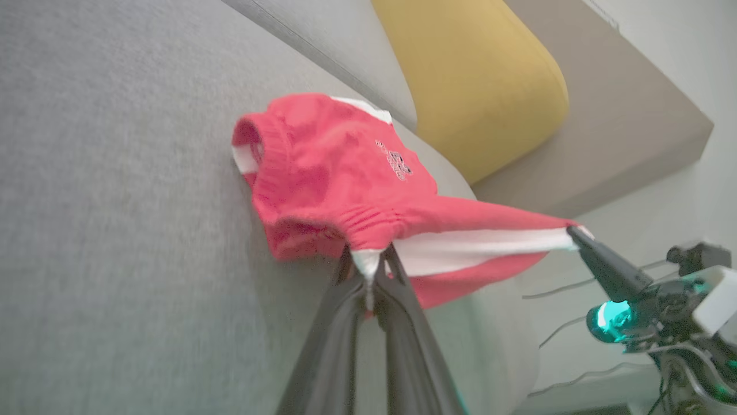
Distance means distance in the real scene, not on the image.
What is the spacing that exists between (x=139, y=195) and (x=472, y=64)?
78.1cm

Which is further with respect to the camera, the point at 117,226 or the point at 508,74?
the point at 508,74

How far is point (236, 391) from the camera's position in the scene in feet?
0.47

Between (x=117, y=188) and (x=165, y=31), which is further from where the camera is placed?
(x=165, y=31)

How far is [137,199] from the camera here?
0.14m

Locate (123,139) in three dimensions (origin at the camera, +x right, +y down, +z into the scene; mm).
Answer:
(-135, -44, 150)

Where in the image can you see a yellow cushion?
(478, 87)

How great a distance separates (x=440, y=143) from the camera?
795 millimetres

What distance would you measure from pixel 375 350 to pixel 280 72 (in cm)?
30.1

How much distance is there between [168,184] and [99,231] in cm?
4.3

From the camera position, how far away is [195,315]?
0.462 feet

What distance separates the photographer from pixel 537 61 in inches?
26.40

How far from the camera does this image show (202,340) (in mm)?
139

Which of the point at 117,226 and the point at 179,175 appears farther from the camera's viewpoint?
the point at 179,175

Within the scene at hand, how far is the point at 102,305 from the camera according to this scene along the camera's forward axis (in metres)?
0.12

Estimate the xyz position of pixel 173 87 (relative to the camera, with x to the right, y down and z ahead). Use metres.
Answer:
(-0.137, -0.093, 0.192)

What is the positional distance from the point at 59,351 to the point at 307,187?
0.429ft

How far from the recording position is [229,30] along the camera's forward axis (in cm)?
28.4
